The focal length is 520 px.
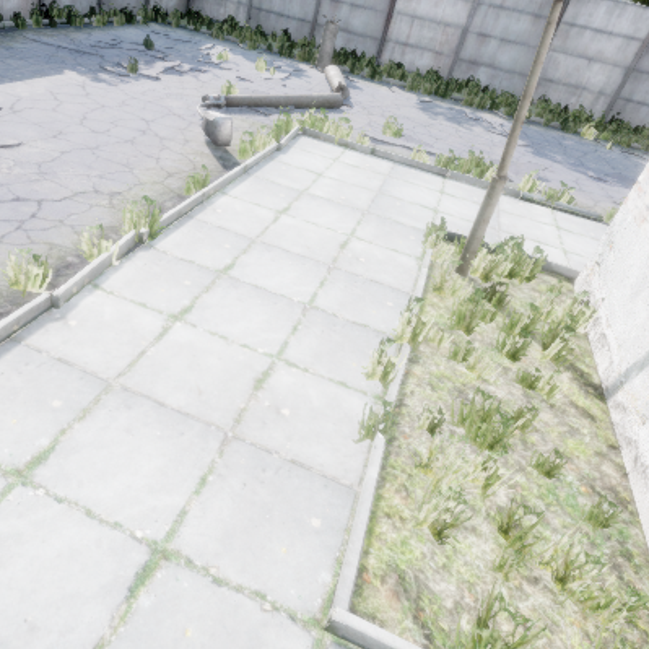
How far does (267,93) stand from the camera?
12560 millimetres

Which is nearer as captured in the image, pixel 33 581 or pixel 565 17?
pixel 33 581

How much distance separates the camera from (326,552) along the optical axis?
329cm

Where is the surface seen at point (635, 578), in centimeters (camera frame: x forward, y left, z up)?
(381, -202, -167)

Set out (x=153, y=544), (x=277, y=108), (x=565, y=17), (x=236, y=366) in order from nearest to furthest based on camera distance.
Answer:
(x=153, y=544) → (x=236, y=366) → (x=277, y=108) → (x=565, y=17)

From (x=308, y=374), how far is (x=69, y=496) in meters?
2.15

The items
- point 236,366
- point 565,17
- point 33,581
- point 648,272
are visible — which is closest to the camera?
point 33,581

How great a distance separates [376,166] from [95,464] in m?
8.06

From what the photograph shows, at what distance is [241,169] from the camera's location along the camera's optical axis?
25.9 ft

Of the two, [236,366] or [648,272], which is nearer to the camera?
[236,366]

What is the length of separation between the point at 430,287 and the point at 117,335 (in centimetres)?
376

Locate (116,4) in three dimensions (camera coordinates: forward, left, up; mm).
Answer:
(17113, 7354, 11321)

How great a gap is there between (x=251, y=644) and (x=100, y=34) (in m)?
16.6

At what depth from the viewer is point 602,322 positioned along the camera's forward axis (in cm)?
618

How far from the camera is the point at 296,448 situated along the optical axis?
3886 millimetres

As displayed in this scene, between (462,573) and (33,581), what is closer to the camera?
(33,581)

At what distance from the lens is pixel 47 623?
2524 millimetres

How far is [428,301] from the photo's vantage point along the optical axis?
243 inches

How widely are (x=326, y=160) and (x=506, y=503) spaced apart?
7.14m

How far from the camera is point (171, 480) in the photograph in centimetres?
337

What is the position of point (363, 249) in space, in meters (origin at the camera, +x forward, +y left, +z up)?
(6.87, -0.47, 0.99)

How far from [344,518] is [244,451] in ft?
2.65

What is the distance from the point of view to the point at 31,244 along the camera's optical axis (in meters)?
5.07
